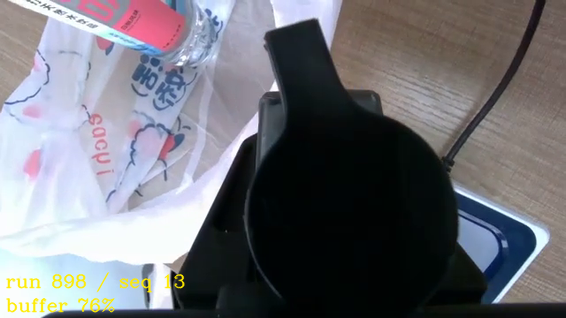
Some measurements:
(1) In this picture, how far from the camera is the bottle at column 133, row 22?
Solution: About 0.18 m
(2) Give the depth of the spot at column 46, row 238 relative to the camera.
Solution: About 0.19 m
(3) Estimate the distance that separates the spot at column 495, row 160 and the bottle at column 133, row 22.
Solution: About 0.26 m
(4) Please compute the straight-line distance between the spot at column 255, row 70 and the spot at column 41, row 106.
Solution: About 0.19 m
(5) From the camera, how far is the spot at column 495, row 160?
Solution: About 0.20 m
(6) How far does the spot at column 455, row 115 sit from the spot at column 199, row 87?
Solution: About 0.22 m
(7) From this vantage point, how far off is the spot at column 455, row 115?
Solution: About 0.21 m
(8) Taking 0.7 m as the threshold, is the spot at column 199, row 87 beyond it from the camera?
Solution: No
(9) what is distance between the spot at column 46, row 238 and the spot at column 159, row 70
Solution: About 0.17 m
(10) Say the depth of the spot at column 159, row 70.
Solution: About 0.28 m
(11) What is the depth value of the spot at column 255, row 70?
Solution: About 0.25 m
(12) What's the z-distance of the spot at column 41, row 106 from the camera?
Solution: About 0.25 m
